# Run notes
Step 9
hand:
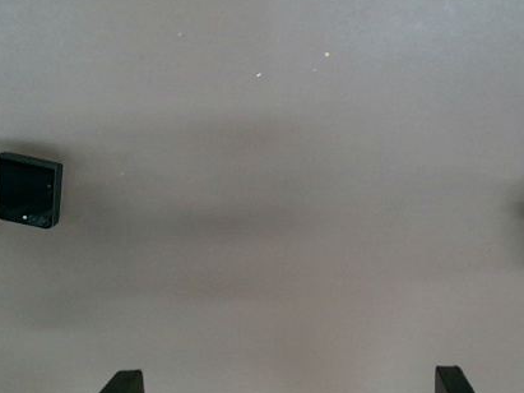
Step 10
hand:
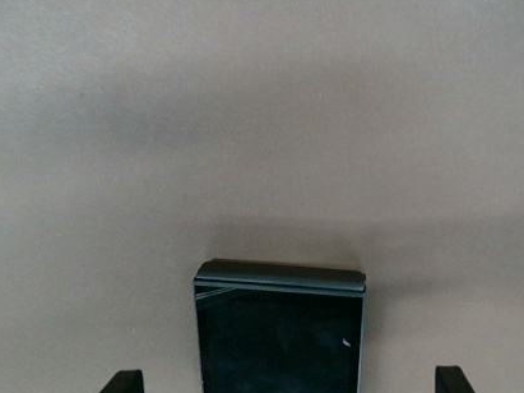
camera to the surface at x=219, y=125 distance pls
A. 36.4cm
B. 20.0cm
B

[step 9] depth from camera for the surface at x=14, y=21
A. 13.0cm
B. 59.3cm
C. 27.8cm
B

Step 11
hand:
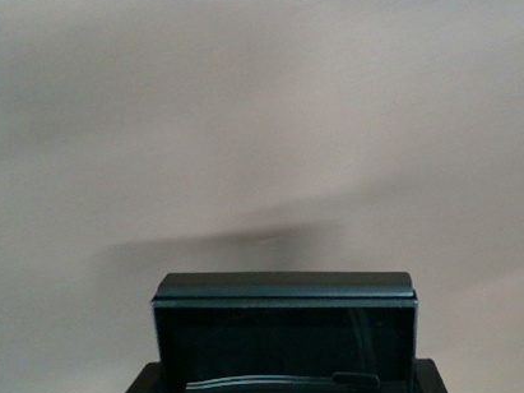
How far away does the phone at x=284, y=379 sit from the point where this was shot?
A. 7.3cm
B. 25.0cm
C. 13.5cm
C

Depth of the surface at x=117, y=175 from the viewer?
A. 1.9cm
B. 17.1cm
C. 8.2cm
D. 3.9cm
B

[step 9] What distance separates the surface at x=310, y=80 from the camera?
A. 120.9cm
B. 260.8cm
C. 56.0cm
C

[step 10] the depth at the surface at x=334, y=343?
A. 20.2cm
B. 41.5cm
A

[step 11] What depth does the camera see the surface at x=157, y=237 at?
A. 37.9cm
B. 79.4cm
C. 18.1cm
C

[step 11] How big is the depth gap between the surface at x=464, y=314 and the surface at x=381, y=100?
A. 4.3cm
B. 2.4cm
A

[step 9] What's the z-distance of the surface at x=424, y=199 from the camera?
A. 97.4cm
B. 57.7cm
B

